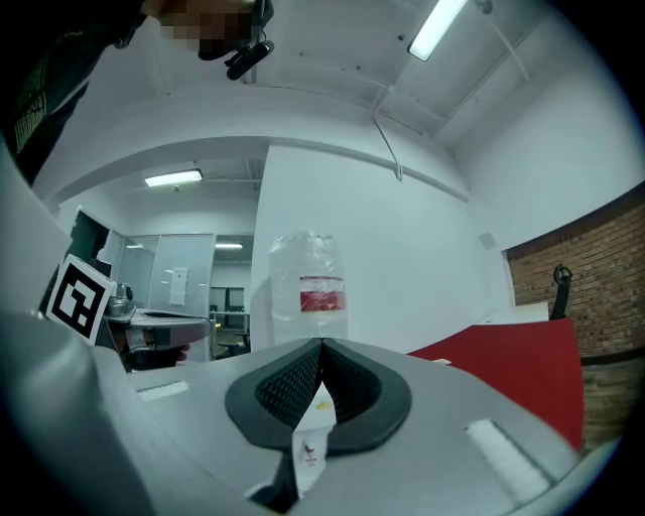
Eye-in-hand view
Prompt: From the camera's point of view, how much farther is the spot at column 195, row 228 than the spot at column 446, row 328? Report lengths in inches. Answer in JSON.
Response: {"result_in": 55.2}

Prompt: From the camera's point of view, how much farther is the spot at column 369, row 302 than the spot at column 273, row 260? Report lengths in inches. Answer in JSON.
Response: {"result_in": 10.2}

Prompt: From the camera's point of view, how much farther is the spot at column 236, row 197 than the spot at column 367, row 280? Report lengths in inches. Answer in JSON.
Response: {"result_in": 68.9}

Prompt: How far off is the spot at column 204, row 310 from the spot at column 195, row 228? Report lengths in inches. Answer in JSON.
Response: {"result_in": 56.4}

